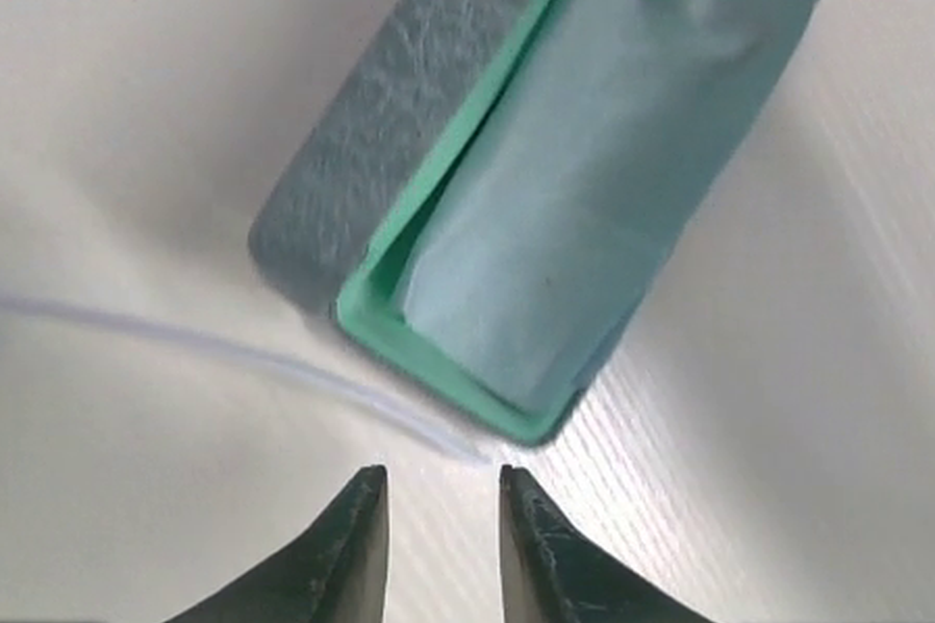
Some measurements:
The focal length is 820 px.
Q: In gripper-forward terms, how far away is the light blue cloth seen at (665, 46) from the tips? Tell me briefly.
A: 0.128 m more.
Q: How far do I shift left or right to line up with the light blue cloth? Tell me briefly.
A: I'd say 0.060 m right.
